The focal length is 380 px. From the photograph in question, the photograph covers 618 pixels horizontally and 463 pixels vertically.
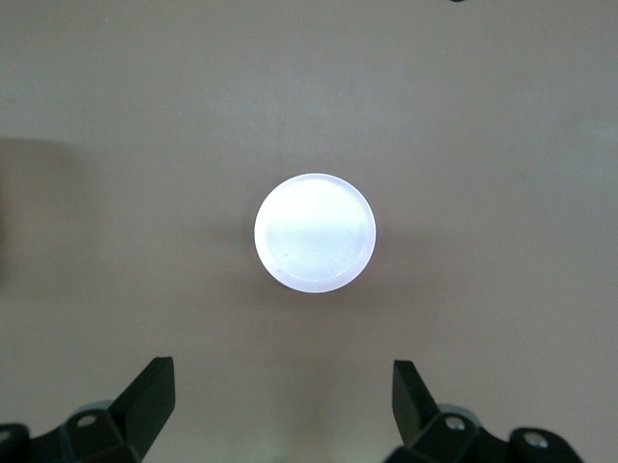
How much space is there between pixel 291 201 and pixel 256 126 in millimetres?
123

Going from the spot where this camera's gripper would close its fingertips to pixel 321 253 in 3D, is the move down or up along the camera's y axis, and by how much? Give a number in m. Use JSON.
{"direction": "up", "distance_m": 0.028}

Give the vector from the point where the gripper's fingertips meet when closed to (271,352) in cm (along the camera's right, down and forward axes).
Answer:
(-5.5, 14.0, 46.0)

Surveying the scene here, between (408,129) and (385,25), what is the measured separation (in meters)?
0.152

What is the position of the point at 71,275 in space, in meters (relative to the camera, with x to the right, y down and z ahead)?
(-0.388, 0.069, 0.601)

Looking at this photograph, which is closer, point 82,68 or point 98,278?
point 82,68

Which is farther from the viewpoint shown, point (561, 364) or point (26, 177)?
point (561, 364)

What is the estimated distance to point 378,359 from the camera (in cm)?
62.5

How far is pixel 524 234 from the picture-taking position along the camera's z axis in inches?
23.21

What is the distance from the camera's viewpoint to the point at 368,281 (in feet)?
1.976

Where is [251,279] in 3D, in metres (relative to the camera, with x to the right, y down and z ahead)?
(-0.096, 0.074, 0.602)

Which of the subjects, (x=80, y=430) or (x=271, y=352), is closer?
(x=80, y=430)

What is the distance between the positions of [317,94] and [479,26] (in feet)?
0.833

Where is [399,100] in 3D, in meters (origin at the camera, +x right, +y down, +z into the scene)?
(0.131, -0.197, 0.555)

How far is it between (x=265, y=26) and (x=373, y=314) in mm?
471

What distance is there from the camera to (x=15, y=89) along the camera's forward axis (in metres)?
0.552

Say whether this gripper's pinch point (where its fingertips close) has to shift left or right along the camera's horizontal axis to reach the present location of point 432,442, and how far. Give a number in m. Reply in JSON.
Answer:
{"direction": "right", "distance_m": 0.043}

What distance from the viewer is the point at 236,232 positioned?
58.9 centimetres

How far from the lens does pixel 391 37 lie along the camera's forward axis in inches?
21.25

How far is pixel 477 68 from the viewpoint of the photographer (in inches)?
21.54

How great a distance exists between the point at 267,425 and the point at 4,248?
52.3cm

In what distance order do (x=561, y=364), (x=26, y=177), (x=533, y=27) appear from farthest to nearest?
1. (x=561, y=364)
2. (x=26, y=177)
3. (x=533, y=27)

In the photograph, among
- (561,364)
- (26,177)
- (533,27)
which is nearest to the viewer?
(533,27)

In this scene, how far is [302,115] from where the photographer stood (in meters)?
0.559

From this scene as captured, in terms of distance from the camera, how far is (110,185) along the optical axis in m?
0.576

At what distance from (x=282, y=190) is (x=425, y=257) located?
25.0 centimetres

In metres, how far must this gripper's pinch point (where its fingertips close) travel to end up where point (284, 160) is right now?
0.442
